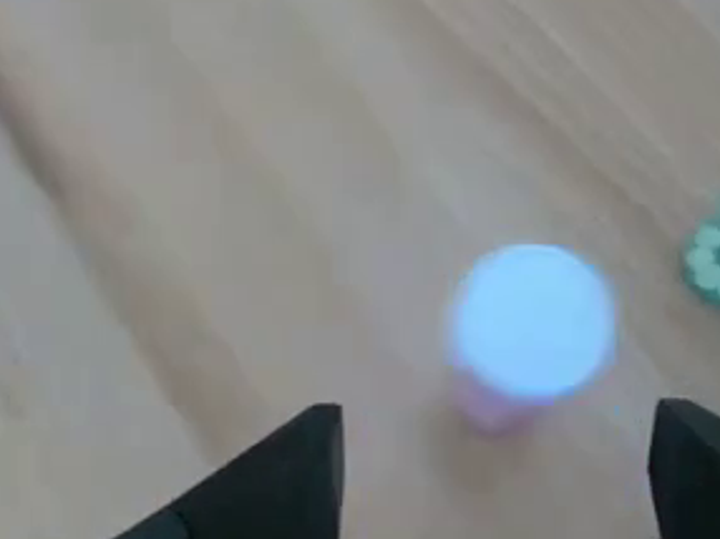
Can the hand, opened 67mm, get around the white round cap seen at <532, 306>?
Yes
